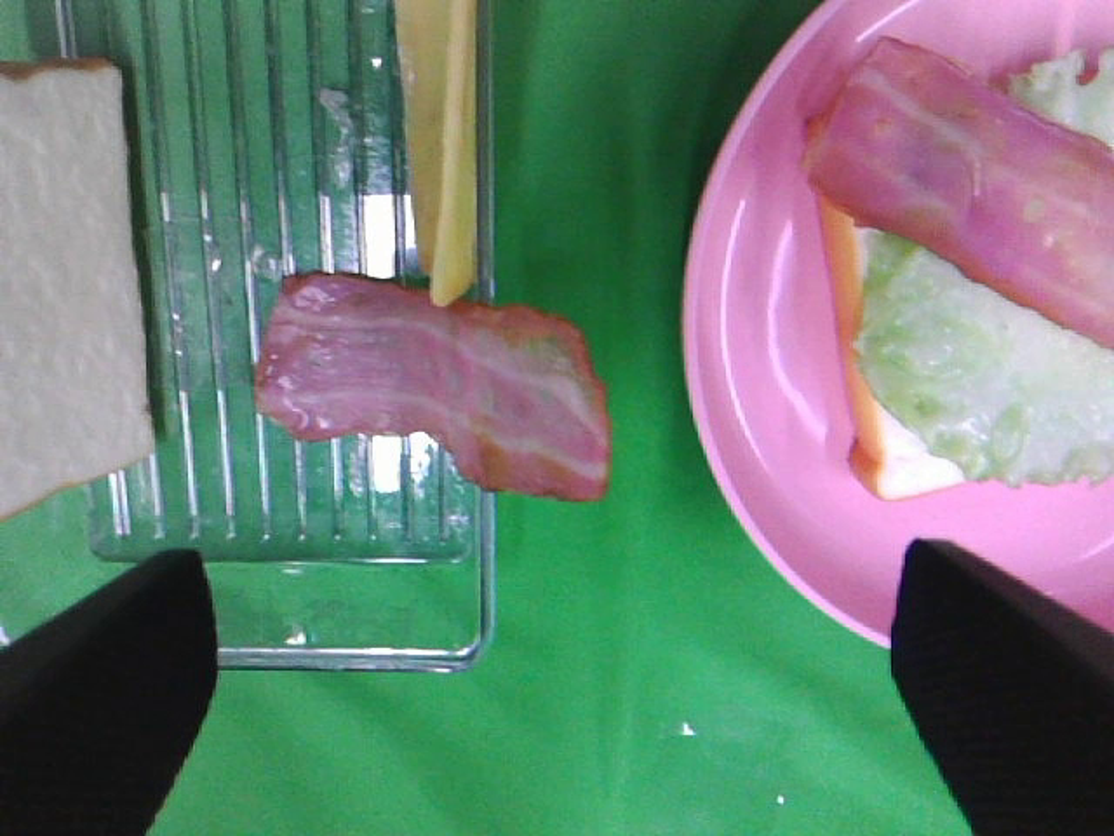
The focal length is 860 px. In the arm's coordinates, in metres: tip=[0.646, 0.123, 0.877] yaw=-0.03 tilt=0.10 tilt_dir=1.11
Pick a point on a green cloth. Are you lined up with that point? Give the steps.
Green cloth: at (658, 688)
Spot straight below the gripper: (535, 443)
Error right in the image ≈ 0.045 m
Error up in the image ≈ -0.112 m
Image right, in the arm's axes = (cos(yaw), sin(yaw)) = (cos(-0.03), sin(-0.03)) = (1.000, -0.030)
Image up, in the arm's axes = (-sin(yaw), cos(yaw)) = (0.030, 1.000)
Move = error right × image right + error up × image up = 0.045 × (1.000, -0.030) + (-0.112) × (0.030, 1.000) = (0.042, -0.113) m
New position = tip + move = (0.646, 0.123) + (0.042, -0.113) = (0.688, 0.010) m
Distance to move = √(0.042² + (-0.113)²) = 0.121 m
Lined up (within 0.02 m)? 0.121 ≥ 0.02, so no
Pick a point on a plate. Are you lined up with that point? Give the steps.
Plate: at (763, 375)
Spot straight below the gripper: (535, 443)
Error right in the image ≈ 0.071 m
Error up in the image ≈ -0.003 m
Image right, in the arm's axes = (cos(yaw), sin(yaw)) = (cos(-0.03), sin(-0.03)) = (1.000, -0.030)
Image up, in the arm's axes = (-sin(yaw), cos(yaw)) = (0.030, 1.000)
Move = error right × image right + error up × image up = 0.071 × (1.000, -0.030) + (-0.003) × (0.030, 1.000) = (0.071, -0.005) m
New position = tip + move = (0.646, 0.123) + (0.071, -0.005) = (0.717, 0.118) m
Distance to move = √(0.071² + (-0.005)²) = 0.071 m
Lined up (within 0.02 m)? 0.071 ≥ 0.02, so no
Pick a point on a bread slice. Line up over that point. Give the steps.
Bread slice: at (75, 417)
Spot straight below the gripper: (535, 443)
Error right in the image ≈ -0.116 m
Error up in the image ≈ -0.007 m, ignoring height (the point only appears above the landing spot because of the viewpoint)
Image right, in the arm's axes = (cos(yaw), sin(yaw)) = (cos(-0.03), sin(-0.03)) = (1.000, -0.030)
Image up, in the arm's axes = (-sin(yaw), cos(yaw)) = (0.030, 1.000)
Move = error right × image right + error up × image up = -0.116 × (1.000, -0.030) + (-0.007) × (0.030, 1.000) = (-0.116, -0.004) m
New position = tip + move = (0.646, 0.123) + (-0.116, -0.004) = (0.530, 0.119) m
Distance to move = √((-0.116)² + (-0.004)²) = 0.116 m
Lined up before the move (within 0.02 m)? 0.116 ≥ 0.02, so no
